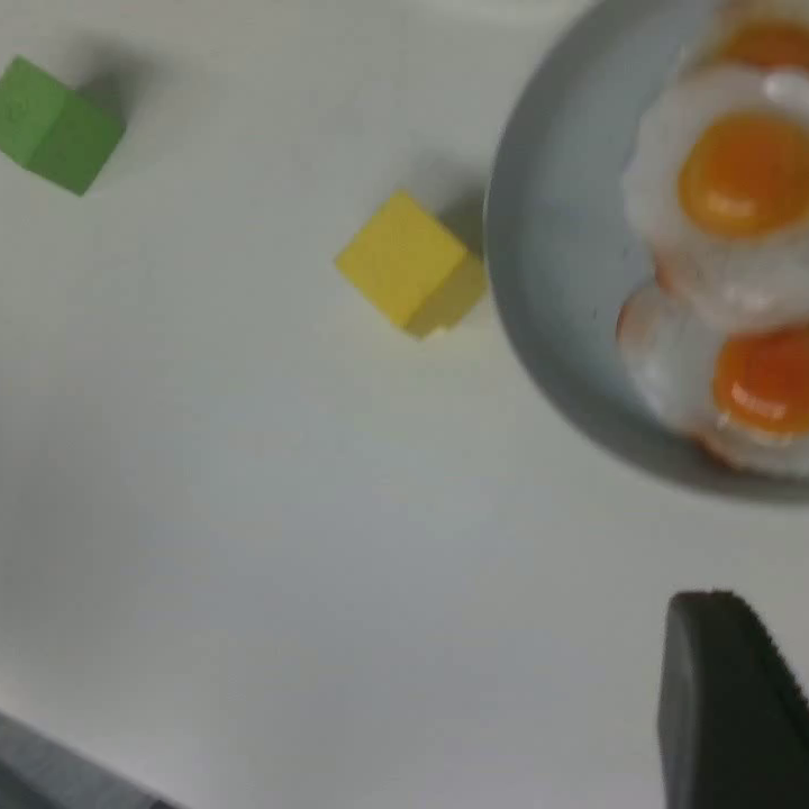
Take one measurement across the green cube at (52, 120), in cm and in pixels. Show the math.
True size ≈ 3.4 cm
Endpoints: (22, 166), (72, 90)
Apparent size = √((72 - 22)² + (166 - 90)²) = 91 px
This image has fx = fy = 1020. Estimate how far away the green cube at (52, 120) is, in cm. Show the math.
Distance from the camera = focal length · true size / apparent size = 1020 · 3.4 / 91 = 38.1 cm
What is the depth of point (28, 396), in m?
0.418
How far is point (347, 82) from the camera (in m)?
0.384
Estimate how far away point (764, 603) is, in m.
0.311
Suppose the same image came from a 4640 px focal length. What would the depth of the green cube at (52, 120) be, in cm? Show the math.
Distance from the camera = focal length · true size / apparent size = 4640 · 3.4 / 91 = 173.4 cm
